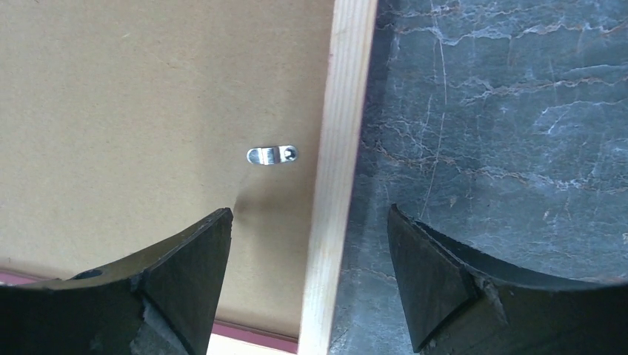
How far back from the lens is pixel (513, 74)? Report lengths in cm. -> 13
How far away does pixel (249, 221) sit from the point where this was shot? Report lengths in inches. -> 7
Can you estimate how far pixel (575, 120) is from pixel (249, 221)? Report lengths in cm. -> 15
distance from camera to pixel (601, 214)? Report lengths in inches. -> 5
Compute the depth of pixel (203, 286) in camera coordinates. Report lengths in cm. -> 11
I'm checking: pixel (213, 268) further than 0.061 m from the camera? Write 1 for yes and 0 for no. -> 1
